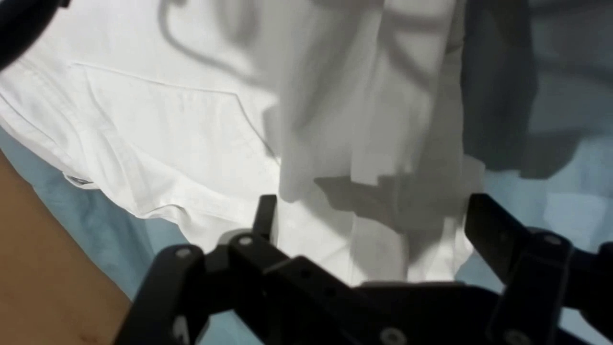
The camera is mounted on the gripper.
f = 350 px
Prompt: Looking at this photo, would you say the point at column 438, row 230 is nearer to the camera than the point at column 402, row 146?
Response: No

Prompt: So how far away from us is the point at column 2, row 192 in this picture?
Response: The z-distance from the camera to the point at column 2, row 192 is 35 centimetres.

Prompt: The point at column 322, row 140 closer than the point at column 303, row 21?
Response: No

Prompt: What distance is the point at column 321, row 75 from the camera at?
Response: Relative to the camera, the point at column 321, row 75 sits at a depth of 16 centimetres.

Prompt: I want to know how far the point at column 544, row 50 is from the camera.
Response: The camera is separated from the point at column 544, row 50 by 15 centimetres.

